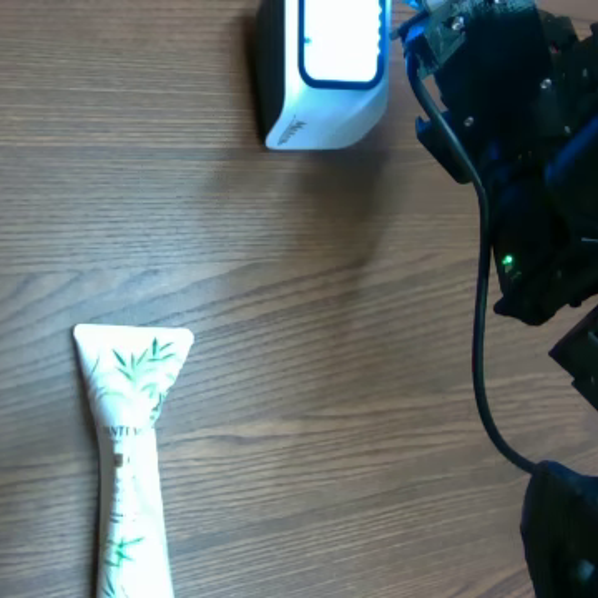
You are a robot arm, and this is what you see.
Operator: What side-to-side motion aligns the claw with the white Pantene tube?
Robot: Left by 6.8cm
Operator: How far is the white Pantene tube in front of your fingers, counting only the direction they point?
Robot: 24.2cm
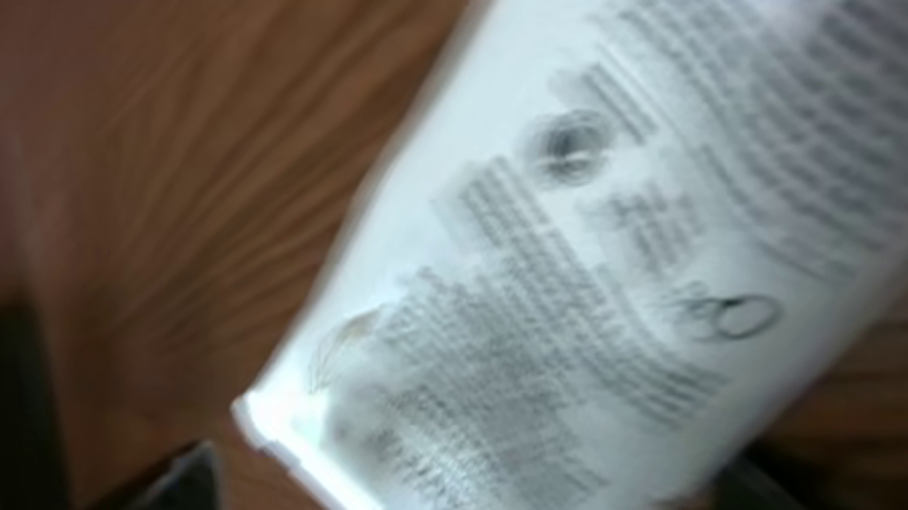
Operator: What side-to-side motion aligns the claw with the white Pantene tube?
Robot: Right by 3.7cm
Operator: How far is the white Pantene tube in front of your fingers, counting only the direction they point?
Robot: 0.8cm
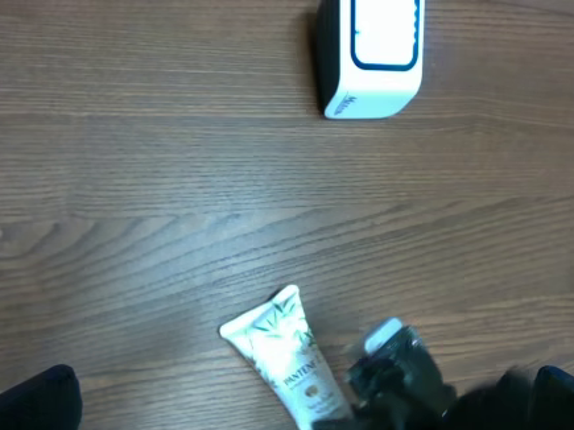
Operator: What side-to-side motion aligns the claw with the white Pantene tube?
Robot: Left by 2.3cm
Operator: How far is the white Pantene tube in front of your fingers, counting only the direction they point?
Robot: 22.5cm
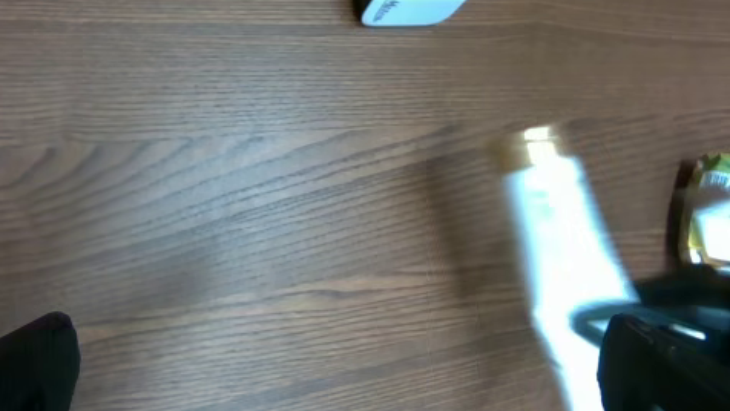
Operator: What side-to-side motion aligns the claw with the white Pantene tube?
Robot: Right by 15.9cm
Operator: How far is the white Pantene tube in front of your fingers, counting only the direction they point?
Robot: 18.7cm
